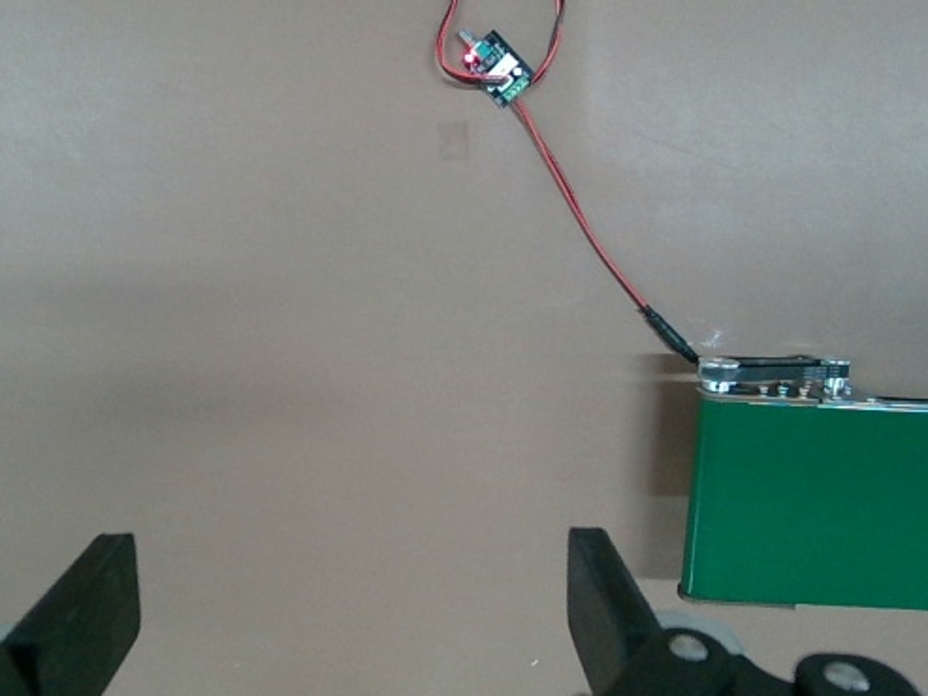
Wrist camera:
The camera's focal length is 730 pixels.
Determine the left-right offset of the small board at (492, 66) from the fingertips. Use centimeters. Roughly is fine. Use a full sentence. To line the gripper up with the small board at (492, 66), it needs to move 8cm right.
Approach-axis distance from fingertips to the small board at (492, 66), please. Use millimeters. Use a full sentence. For the fingertips to be even with the small board at (492, 66), the arm must advance 404mm.
